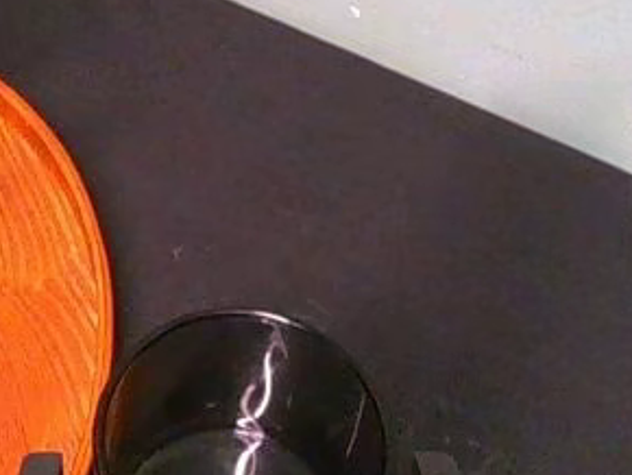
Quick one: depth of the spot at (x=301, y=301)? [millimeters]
About 285mm from the camera.

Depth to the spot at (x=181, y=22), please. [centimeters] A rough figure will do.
Somewhere near 38cm.

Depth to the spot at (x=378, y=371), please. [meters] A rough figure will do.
About 0.27m from the camera.

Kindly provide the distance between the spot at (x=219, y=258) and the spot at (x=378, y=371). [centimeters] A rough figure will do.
Straight line: 7cm.

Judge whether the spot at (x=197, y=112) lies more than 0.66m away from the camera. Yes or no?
No.

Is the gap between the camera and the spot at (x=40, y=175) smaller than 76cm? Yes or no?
Yes.

